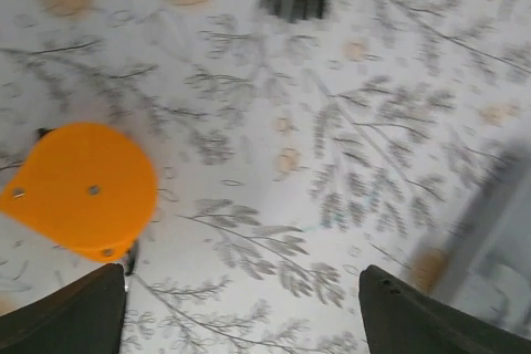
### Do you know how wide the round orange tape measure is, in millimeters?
57 millimetres

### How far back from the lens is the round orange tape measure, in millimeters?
187 millimetres

